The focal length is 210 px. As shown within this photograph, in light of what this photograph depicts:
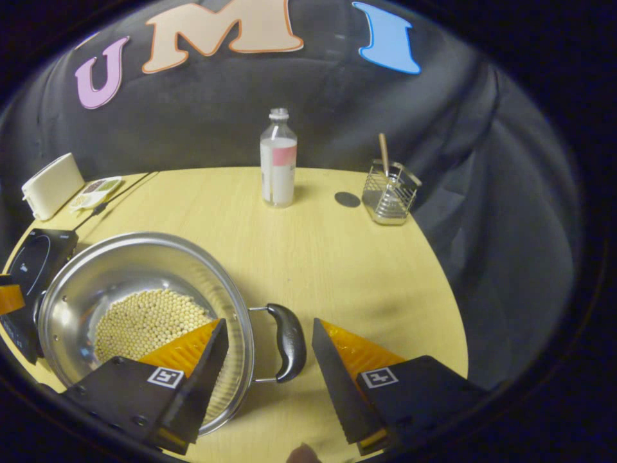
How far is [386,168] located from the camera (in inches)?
14.25

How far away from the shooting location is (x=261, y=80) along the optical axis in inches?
12.36

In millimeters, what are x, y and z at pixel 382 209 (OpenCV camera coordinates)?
(135, -45, 356)

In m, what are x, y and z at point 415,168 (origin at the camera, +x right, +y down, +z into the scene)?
(0.314, -0.200, 0.511)

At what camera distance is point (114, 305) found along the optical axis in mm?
175

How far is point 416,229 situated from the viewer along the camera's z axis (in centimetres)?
38.3

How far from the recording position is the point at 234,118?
0.385m

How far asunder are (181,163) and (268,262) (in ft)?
1.398

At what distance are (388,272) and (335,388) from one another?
9.61 inches

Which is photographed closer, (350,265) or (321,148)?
(350,265)

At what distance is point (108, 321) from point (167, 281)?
4.98 inches

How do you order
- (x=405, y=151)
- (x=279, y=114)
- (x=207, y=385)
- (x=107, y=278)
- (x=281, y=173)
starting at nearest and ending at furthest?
(x=207, y=385) < (x=107, y=278) < (x=279, y=114) < (x=281, y=173) < (x=405, y=151)

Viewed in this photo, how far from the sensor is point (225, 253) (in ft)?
0.935

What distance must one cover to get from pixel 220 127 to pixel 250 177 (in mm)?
162

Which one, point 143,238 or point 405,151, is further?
point 405,151

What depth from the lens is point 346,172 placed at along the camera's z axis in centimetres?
52.7

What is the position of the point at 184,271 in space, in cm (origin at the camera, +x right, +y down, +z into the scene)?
(-13.7, 5.1, 19.7)

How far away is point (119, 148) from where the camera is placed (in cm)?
36.0

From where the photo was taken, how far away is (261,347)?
19.3cm

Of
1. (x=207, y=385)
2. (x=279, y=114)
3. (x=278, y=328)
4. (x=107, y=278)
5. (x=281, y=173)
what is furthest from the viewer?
(x=281, y=173)

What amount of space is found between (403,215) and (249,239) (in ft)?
0.936

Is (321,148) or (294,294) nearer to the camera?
(294,294)

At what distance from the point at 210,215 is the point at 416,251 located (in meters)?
0.383
